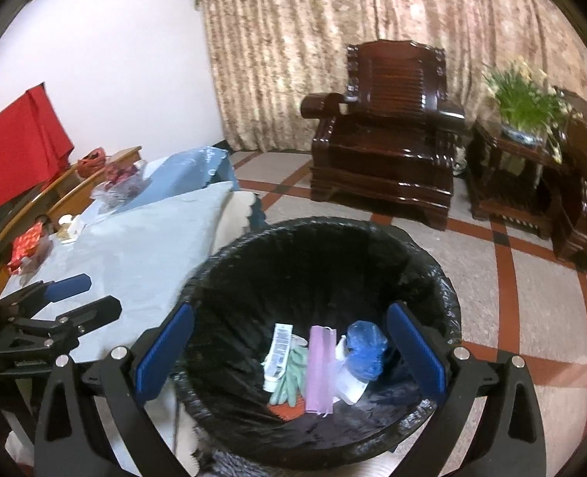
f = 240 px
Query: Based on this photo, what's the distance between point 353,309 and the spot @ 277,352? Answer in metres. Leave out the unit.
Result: 0.159
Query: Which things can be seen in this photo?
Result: A black round tub with several small items inside, a table with a pale cover, a dark wooden armchair, a potted plant on a wooden stand, curtains, and black and blue gripper parts.
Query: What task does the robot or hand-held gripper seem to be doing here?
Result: It seems to be picking items out of a container or putting them into it.
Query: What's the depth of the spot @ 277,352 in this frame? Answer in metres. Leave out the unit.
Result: 0.398
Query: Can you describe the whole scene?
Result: A large black tub sits in the middle of a room, holding a few small items in white, pale green, purple, blue and orange. To its left is a table with a pale cover and some things on its far side, and behind it are a dark wooden armchair, patterned curtains and a plant on a wooden stand. Black gripper parts with blue tips reach in from the bottom corners, above a grey floor with reddish-brown stripes.
